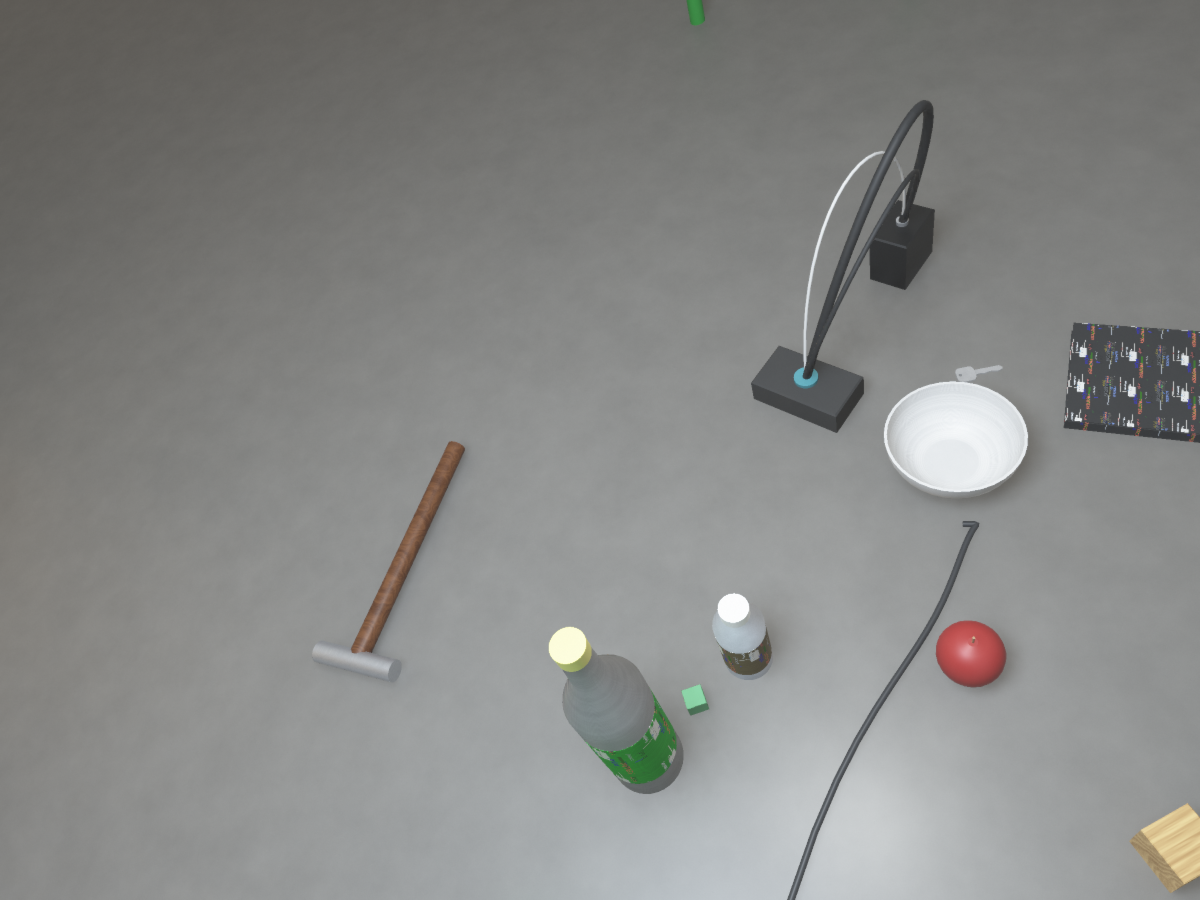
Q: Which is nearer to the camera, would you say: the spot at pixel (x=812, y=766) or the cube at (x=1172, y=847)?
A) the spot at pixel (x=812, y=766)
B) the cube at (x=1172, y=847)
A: B
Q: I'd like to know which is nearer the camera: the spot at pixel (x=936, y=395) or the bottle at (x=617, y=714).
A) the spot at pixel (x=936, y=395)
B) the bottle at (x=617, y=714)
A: B
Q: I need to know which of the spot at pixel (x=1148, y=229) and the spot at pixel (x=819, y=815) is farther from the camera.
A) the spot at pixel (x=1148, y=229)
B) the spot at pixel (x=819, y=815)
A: A
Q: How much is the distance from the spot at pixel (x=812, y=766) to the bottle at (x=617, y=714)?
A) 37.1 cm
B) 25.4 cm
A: B
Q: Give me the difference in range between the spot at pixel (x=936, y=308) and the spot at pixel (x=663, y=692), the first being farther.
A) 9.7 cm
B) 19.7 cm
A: B
